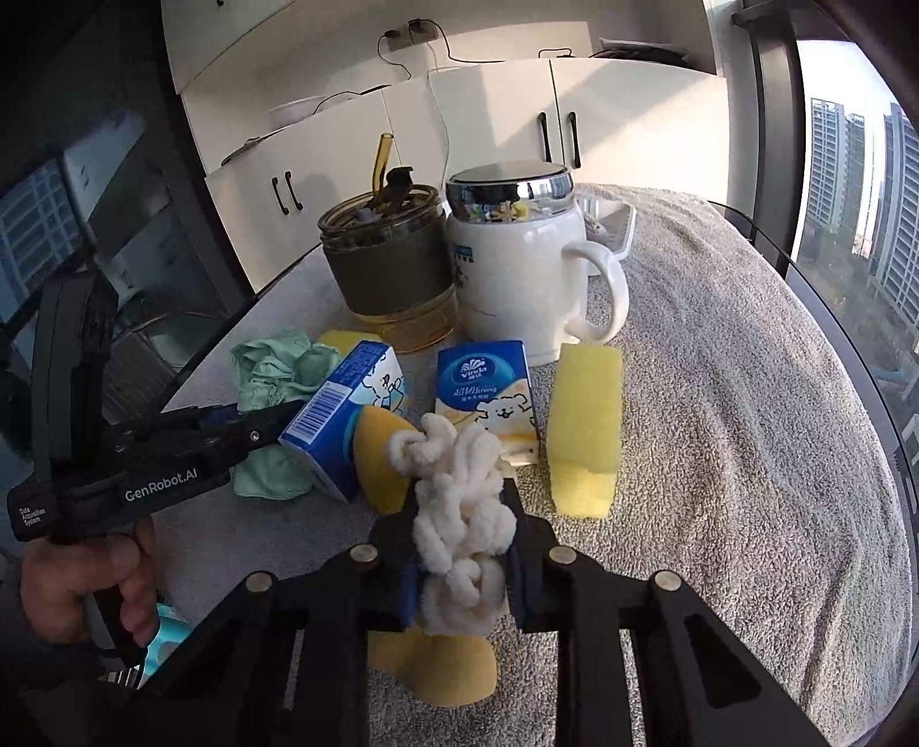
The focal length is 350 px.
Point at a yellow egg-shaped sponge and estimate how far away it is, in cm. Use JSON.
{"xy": [384, 486], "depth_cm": 15.1}
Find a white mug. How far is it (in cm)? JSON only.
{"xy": [518, 276], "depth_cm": 18.1}
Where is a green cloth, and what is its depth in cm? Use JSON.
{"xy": [279, 369], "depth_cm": 18.1}
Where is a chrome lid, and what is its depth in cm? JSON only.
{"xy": [512, 190], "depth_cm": 15.3}
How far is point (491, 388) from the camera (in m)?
0.184
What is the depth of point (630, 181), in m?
0.587
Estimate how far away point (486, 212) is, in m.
0.166
